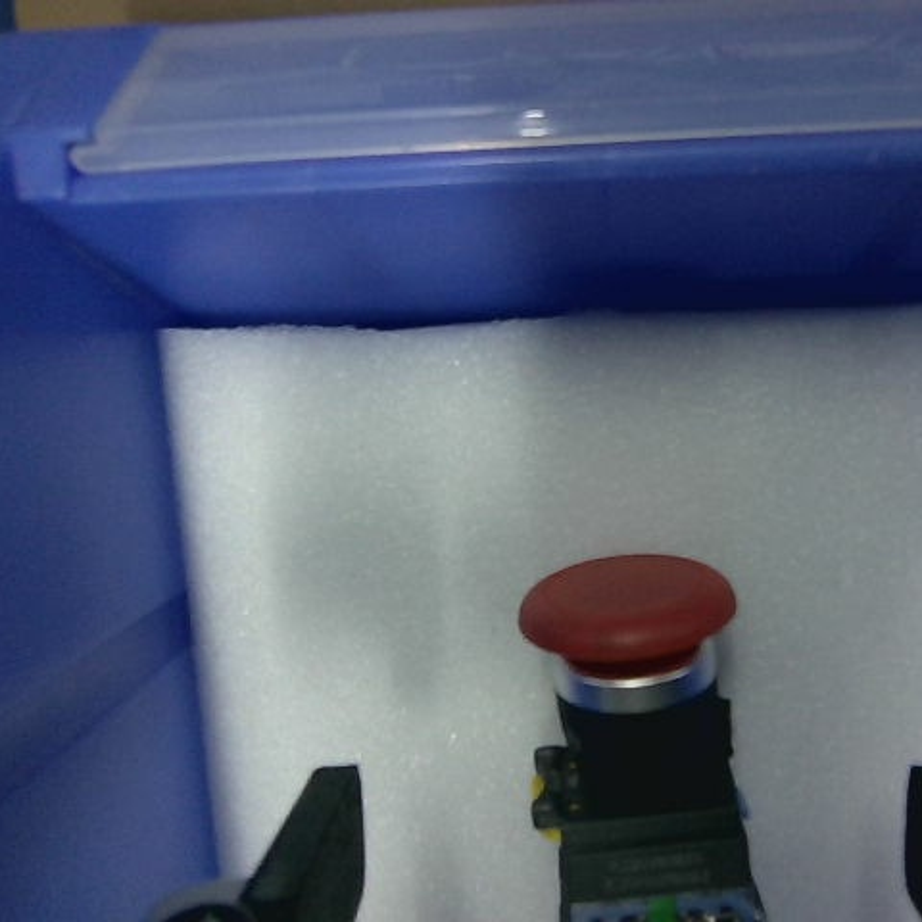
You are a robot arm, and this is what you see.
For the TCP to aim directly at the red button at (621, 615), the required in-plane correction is four millimetres left and thirty-four millimetres up.
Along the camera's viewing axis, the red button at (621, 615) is one hundred forty-eight millimetres out.
